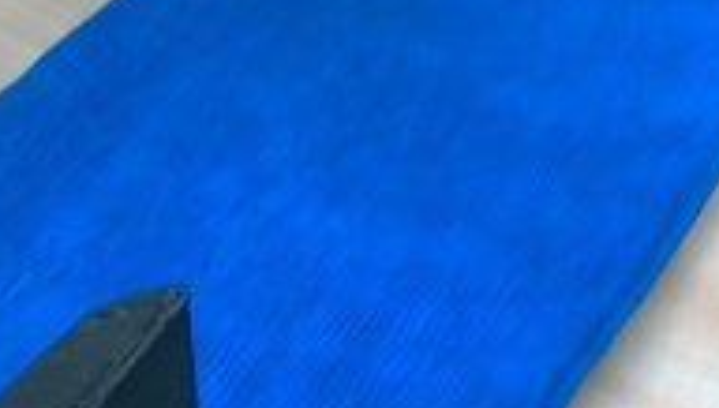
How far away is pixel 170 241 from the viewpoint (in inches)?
7.03

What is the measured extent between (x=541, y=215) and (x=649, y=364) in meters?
0.04

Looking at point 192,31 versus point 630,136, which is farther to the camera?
point 192,31

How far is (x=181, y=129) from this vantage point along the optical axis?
0.651ft

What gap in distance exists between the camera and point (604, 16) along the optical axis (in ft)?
0.66

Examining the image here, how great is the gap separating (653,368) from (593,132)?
0.06 metres

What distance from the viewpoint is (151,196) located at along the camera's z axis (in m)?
0.19

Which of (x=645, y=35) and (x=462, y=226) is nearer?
(x=462, y=226)

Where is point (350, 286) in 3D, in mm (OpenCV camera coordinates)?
(-2, 17, 165)

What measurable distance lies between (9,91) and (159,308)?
5.75 inches

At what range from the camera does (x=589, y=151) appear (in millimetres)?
177

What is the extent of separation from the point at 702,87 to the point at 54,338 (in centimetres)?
15.1

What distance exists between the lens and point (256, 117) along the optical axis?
0.646 feet

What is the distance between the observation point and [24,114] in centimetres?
21.0

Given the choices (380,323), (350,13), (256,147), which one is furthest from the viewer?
(350,13)

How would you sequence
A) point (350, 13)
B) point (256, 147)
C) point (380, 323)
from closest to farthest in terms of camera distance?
point (380, 323)
point (256, 147)
point (350, 13)

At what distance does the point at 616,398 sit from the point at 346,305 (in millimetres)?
55

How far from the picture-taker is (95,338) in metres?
0.09

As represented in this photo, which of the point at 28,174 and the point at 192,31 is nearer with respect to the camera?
the point at 28,174

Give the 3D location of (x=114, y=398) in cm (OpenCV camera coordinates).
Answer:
(-2.2, 1.8, 7.5)

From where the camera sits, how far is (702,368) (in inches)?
5.70

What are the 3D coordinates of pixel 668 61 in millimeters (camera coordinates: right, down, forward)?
(73, -33, 190)

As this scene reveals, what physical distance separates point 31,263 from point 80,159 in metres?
0.03
